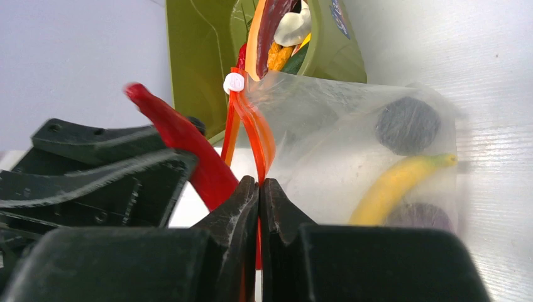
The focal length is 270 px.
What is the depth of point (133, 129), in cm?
17.2
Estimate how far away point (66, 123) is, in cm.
18.8
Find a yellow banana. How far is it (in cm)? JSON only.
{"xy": [413, 169], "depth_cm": 32.1}
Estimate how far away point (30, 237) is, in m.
0.163
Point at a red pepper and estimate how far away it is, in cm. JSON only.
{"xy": [214, 180], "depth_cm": 16.3}
